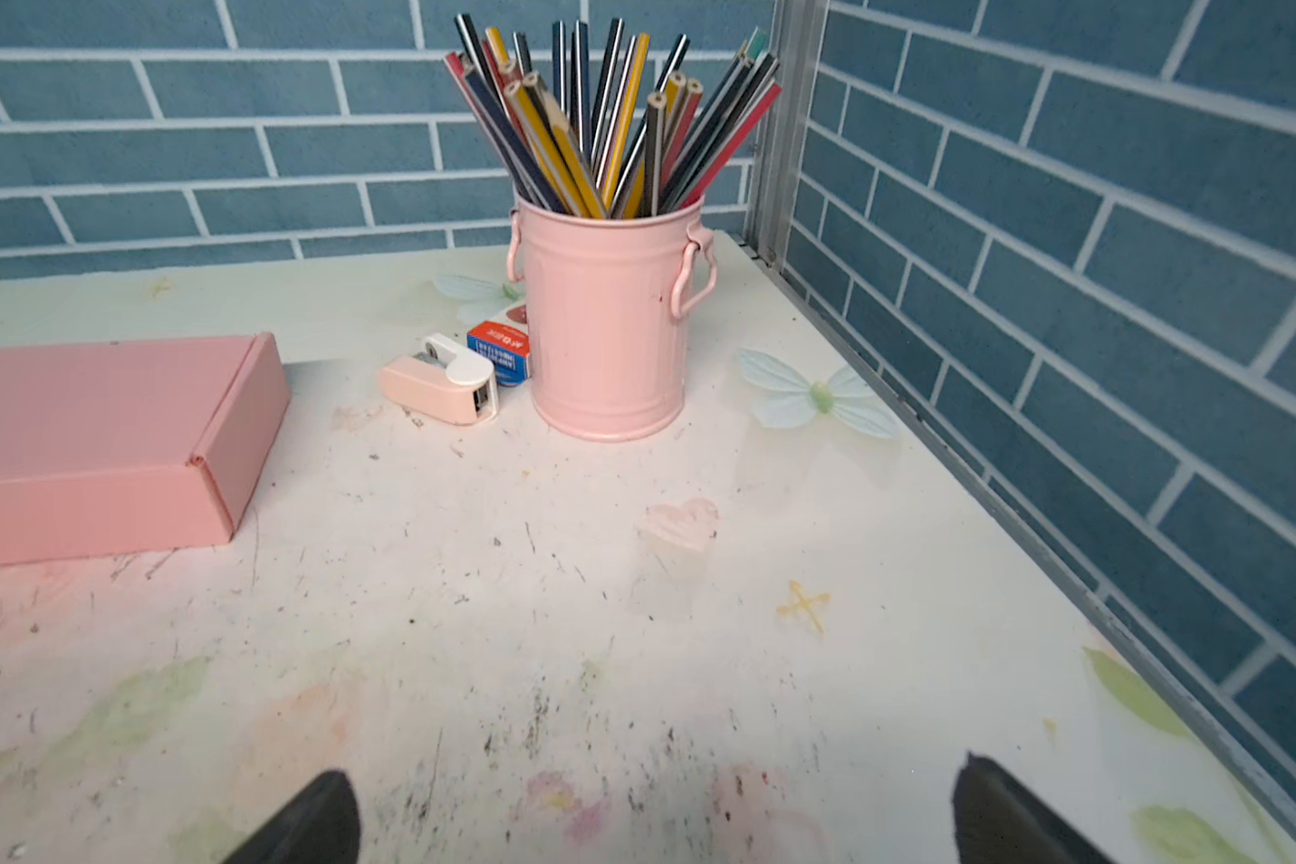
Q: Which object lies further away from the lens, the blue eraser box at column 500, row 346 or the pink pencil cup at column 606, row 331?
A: the blue eraser box
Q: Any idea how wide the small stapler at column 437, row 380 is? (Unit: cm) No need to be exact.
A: about 6cm
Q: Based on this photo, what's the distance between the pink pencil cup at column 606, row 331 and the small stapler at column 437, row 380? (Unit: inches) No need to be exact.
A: about 4in
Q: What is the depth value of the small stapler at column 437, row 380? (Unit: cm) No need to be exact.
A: about 34cm
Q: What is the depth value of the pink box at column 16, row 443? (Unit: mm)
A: about 261mm
